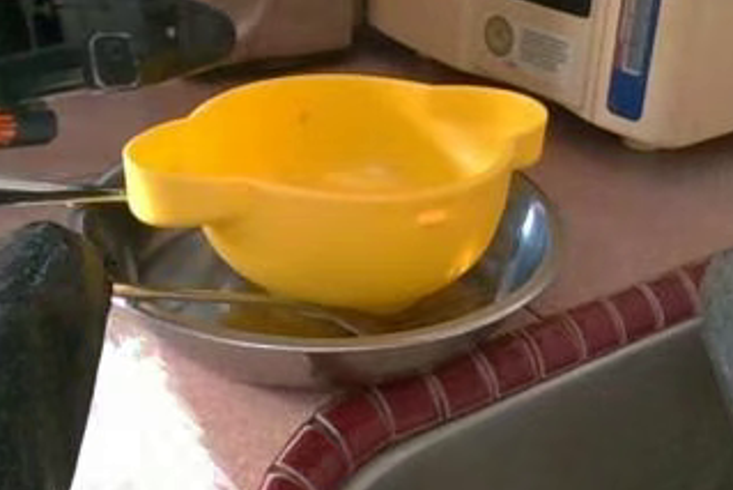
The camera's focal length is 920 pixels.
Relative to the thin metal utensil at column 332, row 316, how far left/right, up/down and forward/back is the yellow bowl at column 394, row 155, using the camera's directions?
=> Right 0.9in, up 2.2in and forward 2.6in
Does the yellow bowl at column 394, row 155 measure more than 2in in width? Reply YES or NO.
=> YES
